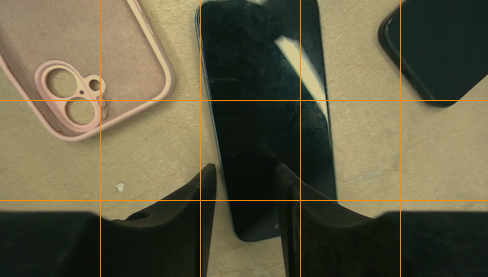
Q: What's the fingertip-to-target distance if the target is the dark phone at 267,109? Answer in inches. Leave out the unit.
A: 1.5
